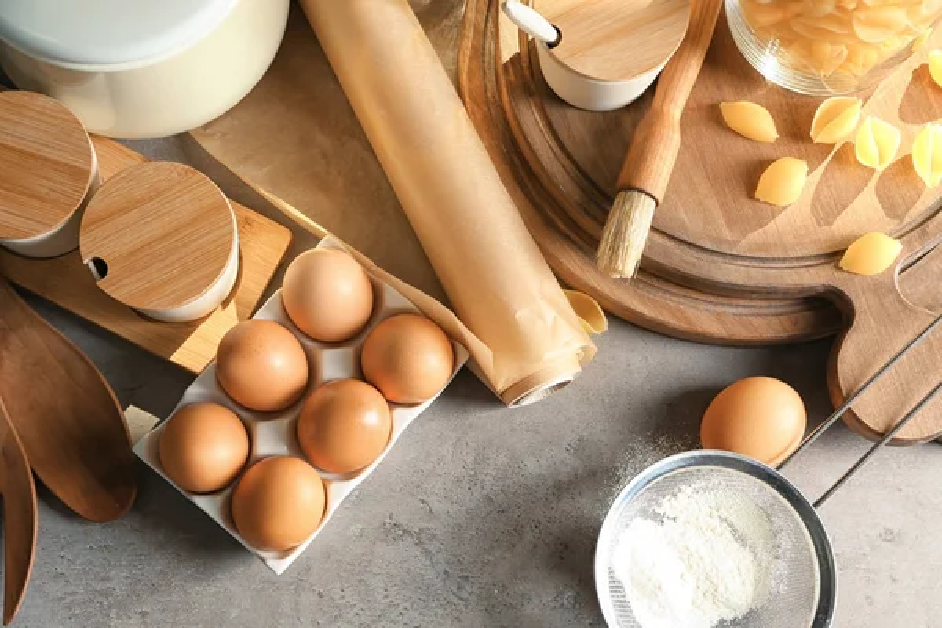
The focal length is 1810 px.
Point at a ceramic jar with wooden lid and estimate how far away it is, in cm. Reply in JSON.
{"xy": [162, 240], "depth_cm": 94.4}
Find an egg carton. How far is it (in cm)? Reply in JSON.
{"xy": [284, 421], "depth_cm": 95.0}
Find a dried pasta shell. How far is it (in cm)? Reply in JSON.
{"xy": [870, 255], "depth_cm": 96.0}
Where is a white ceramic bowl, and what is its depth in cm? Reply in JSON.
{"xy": [592, 87], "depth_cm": 95.0}
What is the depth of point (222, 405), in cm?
94.4
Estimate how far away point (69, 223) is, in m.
0.966
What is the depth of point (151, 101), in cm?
93.8
